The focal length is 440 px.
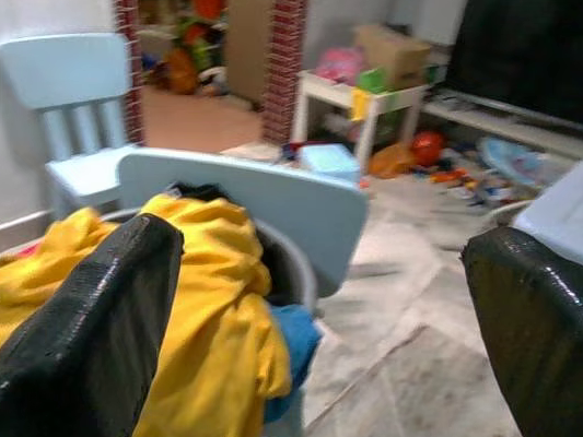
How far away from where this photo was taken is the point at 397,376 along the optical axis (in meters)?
1.132

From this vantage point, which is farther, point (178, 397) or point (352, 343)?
point (352, 343)

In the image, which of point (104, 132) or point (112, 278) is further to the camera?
point (104, 132)

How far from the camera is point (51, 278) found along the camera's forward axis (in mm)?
374

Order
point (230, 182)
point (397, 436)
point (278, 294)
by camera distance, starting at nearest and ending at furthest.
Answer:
point (278, 294) < point (230, 182) < point (397, 436)

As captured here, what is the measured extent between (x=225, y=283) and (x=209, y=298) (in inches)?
1.00

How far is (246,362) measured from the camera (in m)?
0.332

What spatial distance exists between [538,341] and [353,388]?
3.598 ft

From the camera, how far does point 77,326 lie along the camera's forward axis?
6.0 cm

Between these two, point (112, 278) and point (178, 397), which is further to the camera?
point (178, 397)

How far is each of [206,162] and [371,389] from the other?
0.750m

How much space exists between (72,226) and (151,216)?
37.9 cm

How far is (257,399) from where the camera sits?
33.5cm

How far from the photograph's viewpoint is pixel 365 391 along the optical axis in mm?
1082

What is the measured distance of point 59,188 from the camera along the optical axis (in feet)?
4.455

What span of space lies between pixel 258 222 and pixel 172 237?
51.7 centimetres

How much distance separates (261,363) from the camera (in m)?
0.342

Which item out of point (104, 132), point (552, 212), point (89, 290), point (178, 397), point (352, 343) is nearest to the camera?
point (89, 290)

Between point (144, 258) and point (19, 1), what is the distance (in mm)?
1466

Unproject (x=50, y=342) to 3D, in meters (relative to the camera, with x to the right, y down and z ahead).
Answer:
(-0.031, 0.016, 0.057)

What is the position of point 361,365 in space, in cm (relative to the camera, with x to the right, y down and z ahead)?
(18.1, 38.4, 115.4)

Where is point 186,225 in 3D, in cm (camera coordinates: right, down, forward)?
(-10.4, 0.7, 44.2)

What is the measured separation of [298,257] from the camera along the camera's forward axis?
0.547 m
